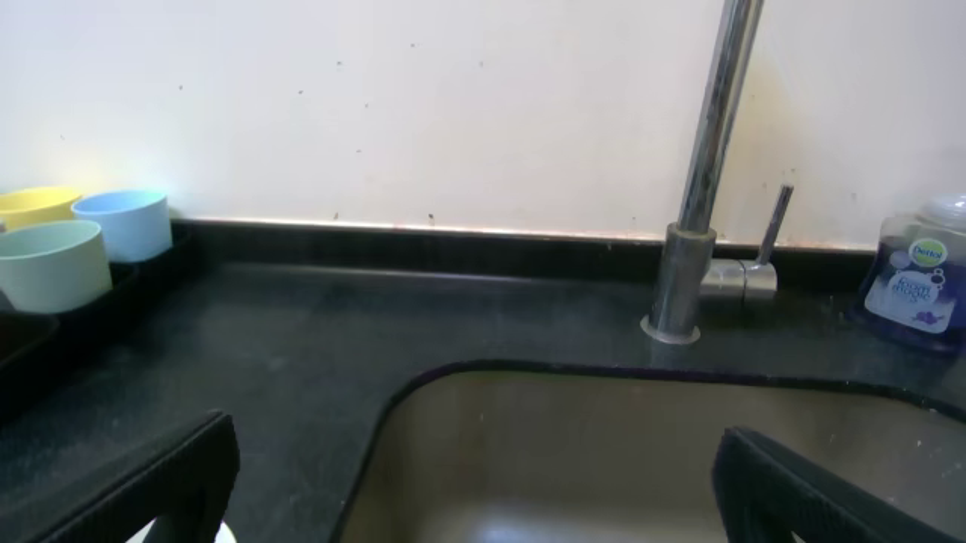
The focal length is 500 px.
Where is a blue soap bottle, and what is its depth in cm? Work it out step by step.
Position in the image: (910, 306)
Opposite edges: (910, 214), (910, 344)
Size in pixels = 344 - 214 = 130 px
Real size ~ 10.7 cm
Depth = focal length * real size / size in pixels = 500 * 10.7 / 130 = 41.2 cm
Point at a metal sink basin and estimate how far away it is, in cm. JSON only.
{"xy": [521, 457], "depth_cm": 30.4}
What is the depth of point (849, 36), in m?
0.400
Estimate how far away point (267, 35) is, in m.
0.437
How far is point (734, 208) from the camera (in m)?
0.468
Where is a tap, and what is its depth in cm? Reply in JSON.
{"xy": [692, 273], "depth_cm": 38.1}
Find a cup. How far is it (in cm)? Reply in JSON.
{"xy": [129, 211], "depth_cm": 43.4}
